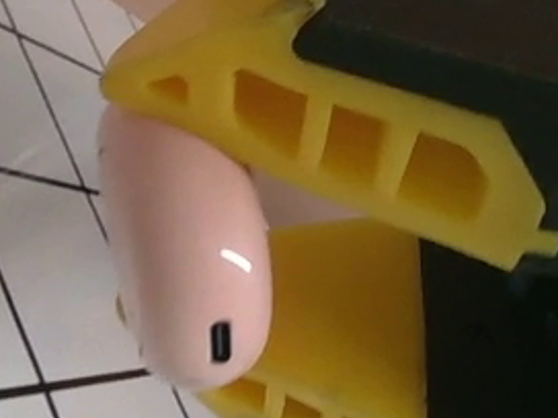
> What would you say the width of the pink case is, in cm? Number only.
2
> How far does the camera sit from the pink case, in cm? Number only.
11
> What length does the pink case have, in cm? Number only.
4
